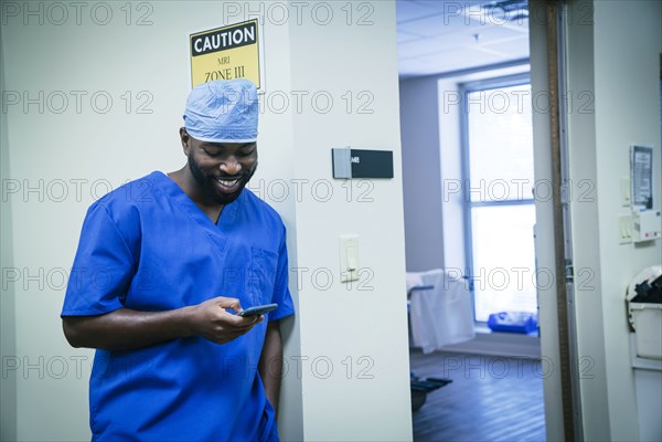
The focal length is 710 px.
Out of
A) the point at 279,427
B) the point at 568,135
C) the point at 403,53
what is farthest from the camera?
the point at 403,53

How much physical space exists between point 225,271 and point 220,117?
0.34m

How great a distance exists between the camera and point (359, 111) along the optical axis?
1956 mm

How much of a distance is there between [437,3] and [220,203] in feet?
10.2

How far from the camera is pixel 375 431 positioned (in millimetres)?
1990

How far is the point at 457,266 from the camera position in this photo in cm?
654

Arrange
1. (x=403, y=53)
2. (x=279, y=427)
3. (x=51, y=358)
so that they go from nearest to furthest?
(x=279, y=427)
(x=51, y=358)
(x=403, y=53)

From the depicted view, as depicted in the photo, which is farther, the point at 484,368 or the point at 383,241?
the point at 484,368

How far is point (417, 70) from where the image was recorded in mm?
6203

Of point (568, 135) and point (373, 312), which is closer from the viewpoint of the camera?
point (373, 312)

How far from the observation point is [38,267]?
244cm

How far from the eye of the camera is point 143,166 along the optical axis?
2082 mm

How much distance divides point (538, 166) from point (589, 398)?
3.14 feet

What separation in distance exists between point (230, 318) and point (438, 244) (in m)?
5.18

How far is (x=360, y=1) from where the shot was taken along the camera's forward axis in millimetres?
1980

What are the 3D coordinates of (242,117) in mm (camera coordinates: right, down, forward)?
(-191, -221, 1522)

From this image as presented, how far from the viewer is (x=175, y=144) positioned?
2.01m

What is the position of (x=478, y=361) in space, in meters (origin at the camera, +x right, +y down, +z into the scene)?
(1.26, 1.20, 6.07)

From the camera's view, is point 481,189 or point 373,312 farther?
point 481,189

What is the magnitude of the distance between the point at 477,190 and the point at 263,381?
497cm

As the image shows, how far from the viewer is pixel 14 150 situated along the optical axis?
247 centimetres

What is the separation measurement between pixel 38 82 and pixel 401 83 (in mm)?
4696

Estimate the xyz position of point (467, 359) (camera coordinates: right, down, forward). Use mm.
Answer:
(1196, 1216, 6230)
